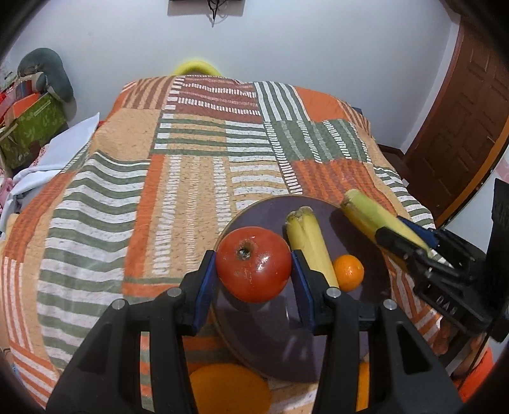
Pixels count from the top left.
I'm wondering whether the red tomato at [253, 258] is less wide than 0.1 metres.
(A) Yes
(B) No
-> (A)
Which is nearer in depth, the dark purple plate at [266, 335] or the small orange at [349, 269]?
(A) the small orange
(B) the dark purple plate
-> (B)
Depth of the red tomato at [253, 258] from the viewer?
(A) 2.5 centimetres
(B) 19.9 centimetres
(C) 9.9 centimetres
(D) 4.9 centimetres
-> (C)
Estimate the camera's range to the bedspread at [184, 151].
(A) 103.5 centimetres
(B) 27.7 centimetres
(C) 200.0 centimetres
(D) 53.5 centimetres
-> (B)
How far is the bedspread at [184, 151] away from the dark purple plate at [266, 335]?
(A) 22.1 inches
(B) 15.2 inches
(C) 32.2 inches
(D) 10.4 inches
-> (D)
